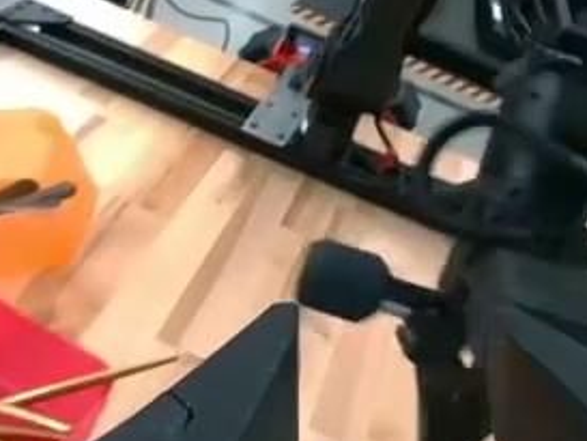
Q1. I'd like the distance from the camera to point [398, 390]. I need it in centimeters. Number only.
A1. 56

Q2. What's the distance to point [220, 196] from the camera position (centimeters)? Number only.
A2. 68

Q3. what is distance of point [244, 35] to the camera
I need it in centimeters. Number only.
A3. 293

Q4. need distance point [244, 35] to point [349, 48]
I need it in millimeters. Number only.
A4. 2371

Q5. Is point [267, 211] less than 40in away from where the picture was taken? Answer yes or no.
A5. yes

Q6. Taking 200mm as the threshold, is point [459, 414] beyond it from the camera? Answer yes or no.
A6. yes

